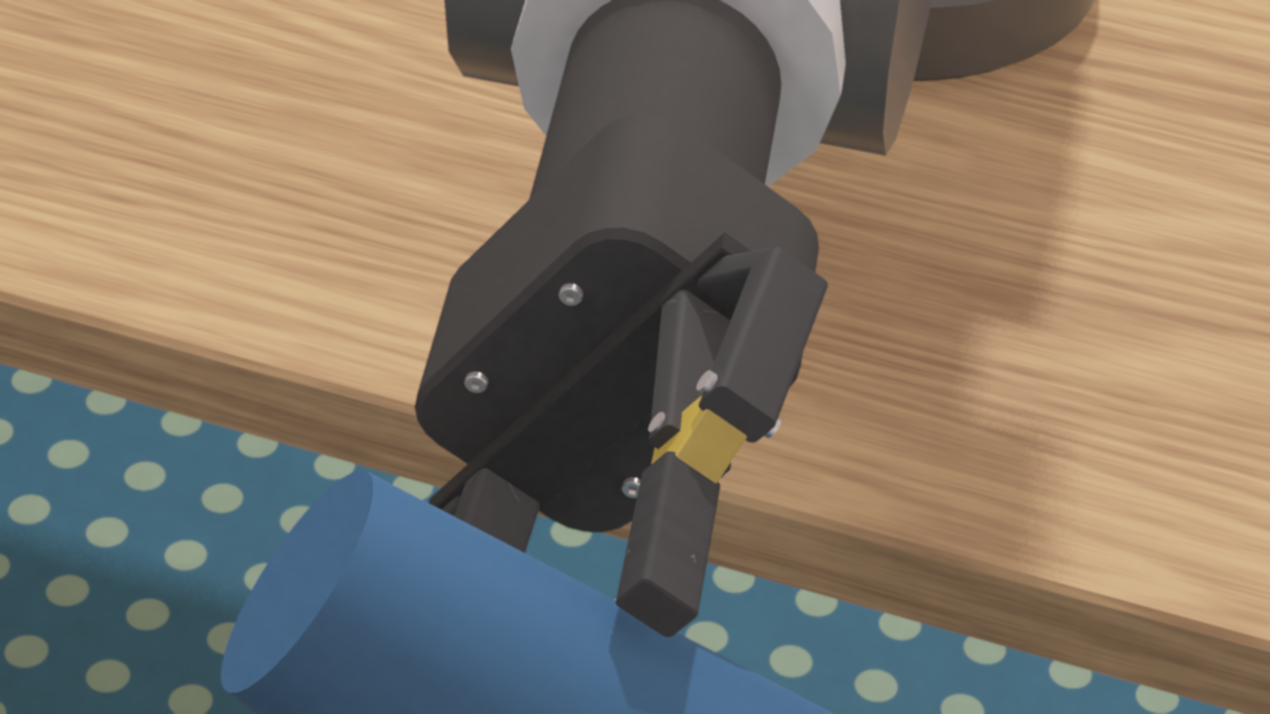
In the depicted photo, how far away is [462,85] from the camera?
0.95 m

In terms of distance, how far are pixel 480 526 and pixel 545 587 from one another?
0.306ft

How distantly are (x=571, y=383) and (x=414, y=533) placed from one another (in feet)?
0.33

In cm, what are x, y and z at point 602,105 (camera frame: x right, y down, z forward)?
(-0.7, -5.7, 70.1)

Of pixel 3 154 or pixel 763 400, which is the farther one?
pixel 3 154

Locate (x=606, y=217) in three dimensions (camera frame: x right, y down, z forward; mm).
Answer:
(-6, -29, 639)

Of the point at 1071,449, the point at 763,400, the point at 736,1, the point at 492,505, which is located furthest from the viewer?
the point at 1071,449

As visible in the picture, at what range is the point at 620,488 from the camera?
26.82 inches

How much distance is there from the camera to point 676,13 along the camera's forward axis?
72.6 cm

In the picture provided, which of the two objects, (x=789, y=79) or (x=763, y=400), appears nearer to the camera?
(x=763, y=400)

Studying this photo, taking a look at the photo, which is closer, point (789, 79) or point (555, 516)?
point (555, 516)

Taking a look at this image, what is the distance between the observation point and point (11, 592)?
205.1cm

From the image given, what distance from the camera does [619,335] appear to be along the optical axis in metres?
0.65

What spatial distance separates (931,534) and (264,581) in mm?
271

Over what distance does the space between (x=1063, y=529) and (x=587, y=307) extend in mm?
219

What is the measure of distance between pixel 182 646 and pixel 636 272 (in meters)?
1.43

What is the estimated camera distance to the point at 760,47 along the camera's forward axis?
2.409ft

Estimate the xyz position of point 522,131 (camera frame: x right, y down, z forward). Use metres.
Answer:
(-0.034, -0.068, 0.936)

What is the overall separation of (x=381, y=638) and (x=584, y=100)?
0.19 metres

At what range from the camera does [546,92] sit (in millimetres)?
762

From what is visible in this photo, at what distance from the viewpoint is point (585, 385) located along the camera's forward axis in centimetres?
65.5

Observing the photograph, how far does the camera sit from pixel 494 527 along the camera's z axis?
0.67 m

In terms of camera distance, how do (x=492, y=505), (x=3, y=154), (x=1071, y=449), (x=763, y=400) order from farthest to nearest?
1. (x=3, y=154)
2. (x=1071, y=449)
3. (x=492, y=505)
4. (x=763, y=400)
